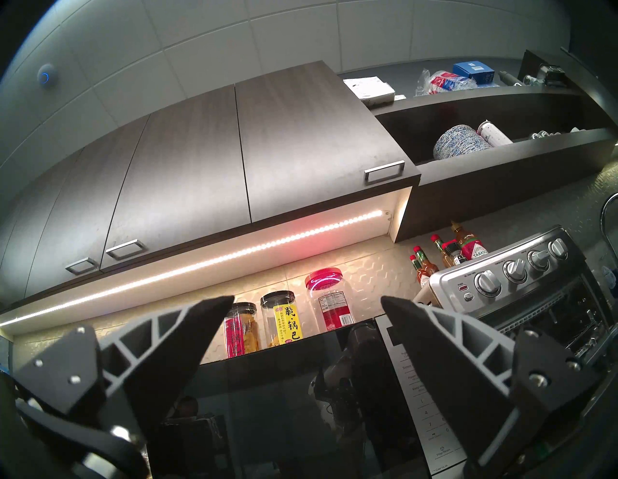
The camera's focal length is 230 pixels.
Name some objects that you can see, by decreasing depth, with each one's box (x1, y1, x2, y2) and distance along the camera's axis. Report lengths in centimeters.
1. blue box: [452, 61, 495, 85], 102.3 cm
2. clear plastic bag: [415, 69, 478, 96], 100.4 cm
3. white box: [343, 77, 395, 107], 87.2 cm
4. blue speckled roll: [433, 125, 491, 160], 78.5 cm
5. white cylindrical can: [477, 120, 513, 147], 76.9 cm
6. dark wood cabinet: [236, 61, 420, 224], 70.3 cm
7. dark wood cabinet: [102, 86, 250, 269], 69.2 cm
8. plastic jar with red lid: [305, 268, 355, 331], 65.2 cm
9. hot sauce bottle: [410, 255, 429, 288], 64.3 cm
10. hot sauce bottle: [451, 221, 488, 260], 63.7 cm
11. plastic jar with black lid: [260, 290, 303, 347], 57.3 cm
12. black microwave: [147, 316, 465, 479], 31.6 cm

